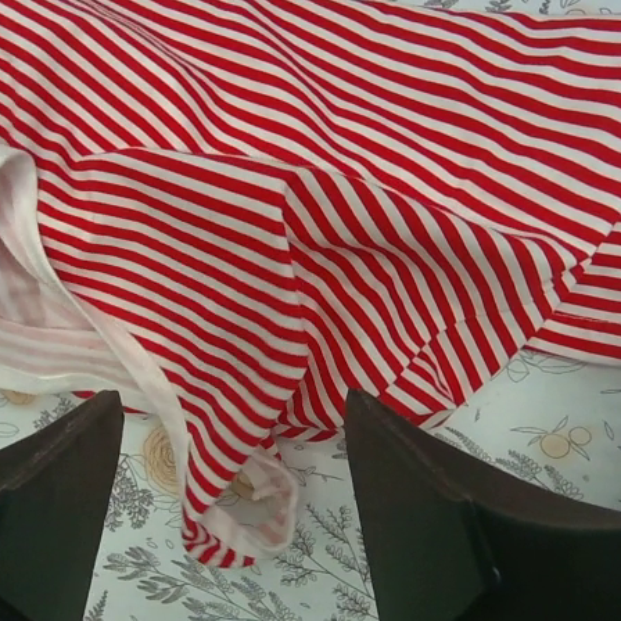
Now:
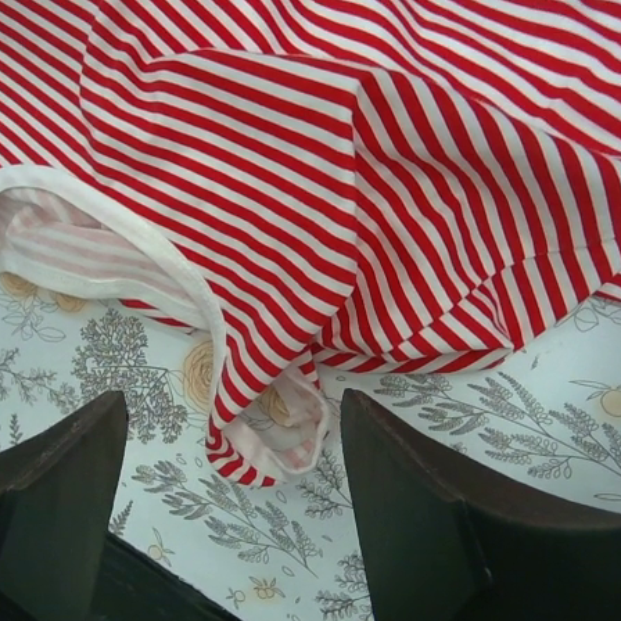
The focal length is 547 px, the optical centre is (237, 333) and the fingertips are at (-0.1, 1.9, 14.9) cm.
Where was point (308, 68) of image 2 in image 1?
[236, 169]
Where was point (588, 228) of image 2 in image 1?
[508, 293]
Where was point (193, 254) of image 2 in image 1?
[145, 341]
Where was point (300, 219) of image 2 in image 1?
[246, 311]
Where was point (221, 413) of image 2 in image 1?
[193, 504]
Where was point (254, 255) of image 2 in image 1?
[205, 344]
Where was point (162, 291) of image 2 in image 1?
[114, 382]
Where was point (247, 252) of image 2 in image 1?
[198, 341]
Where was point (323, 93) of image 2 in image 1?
[253, 193]
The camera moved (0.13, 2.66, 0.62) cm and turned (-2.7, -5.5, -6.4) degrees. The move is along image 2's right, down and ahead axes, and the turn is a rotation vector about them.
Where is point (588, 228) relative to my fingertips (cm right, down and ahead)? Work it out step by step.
In image 1: (508, 293)
Lens distortion: small
Without the rotation = (508, 293) rotated by (2.7, 5.5, 6.4) degrees = (582, 299)
Shift in y = 299 - 228 = 71 px
Pixels from centre = 299 - 333 = -34 px
Depth = (focal length × move down - pixels from centre × move ahead) / shift = (547 × 2.66 - (-34) × 0.62) / 71 = (1455.02 - (-21.08)) / 71 = 1476.1 / 71 = 20.8 cm
Right of the camera ≈ 13.5 cm
Down from the camera ≈ -4.1 cm
Offset = (right, down, depth) - fingertips = (13.5, -4.1, 20.8) - (-0.1, 1.9, 14.9) = (13.6, -6.0, 5.9) cm
Is that point where the fingertips would close? no
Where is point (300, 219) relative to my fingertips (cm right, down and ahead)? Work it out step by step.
In image 1: (246, 311)
Lens distortion: small
Without the rotation = (246, 311) rotated by (2.7, 5.5, 6.4) degrees = (303, 289)
Shift in y = 289 - 219 = 70 px
Pixels from centre = 289 - 333 = -44 px
Depth = (focal length × move down - pixels from centre × move ahead) / shift = (547 × 2.66 - (-44) × 0.62) / 70 = (1455.02 - (-27.28)) / 70 = 1482.3 / 70 = 21.2 cm
Right of the camera = (x - centre x) × depth / focal length = (300 - 237) × 21.2 / 547 = 2.4 cm
Down from the camera = (y - centre y) × depth / focal length = (219 - 333) × 21.2 / 547 = -4.4 cm
Offset = (right, down, depth) - fingertips = (2.4, -4.4, 21.2) - (-0.1, 1.9, 14.9) = (2.5, -6.3, 6.3) cm
Is that point where the fingertips would close? no
